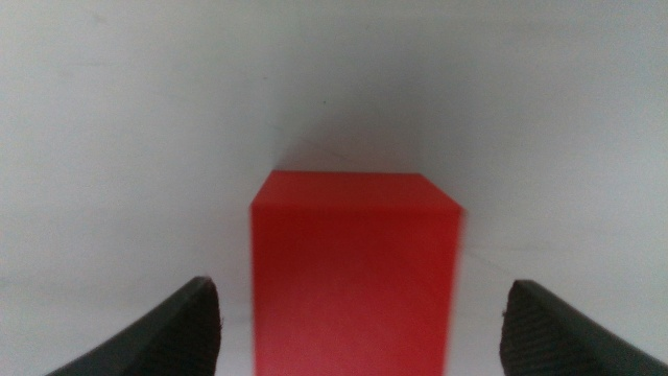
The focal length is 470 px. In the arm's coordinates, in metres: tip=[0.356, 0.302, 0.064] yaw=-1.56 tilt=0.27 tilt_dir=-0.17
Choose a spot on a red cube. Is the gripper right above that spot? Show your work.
Red cube: at (355, 265)
Spot straight below the gripper: (356, 317)
Offset right in the picture ≈ -0.001 m
Offset up in the picture ≈ 0.016 m
Picture right, in the arm's axes = (cos(yaw), sin(yaw)) = (cos(-1.56), sin(-1.56)) = (0.011, -1.000)
Picture up, in the arm's axes = (-sin(yaw), cos(yaw)) = (1.000, 0.011)
Move = offset right × picture right + offset up × picture up = -0.001 × (0.011, -1.000) + 0.016 × (1.000, 0.011) = (0.016, 0.001) m
Goal = tip + move = (0.356, 0.302) + (0.016, 0.001) = (0.372, 0.303) m
Length of the move = √(0.016² + 0.001²) = 0.016 m
Lined up (within 0.02 m)? 0.016 < 0.02, so yes
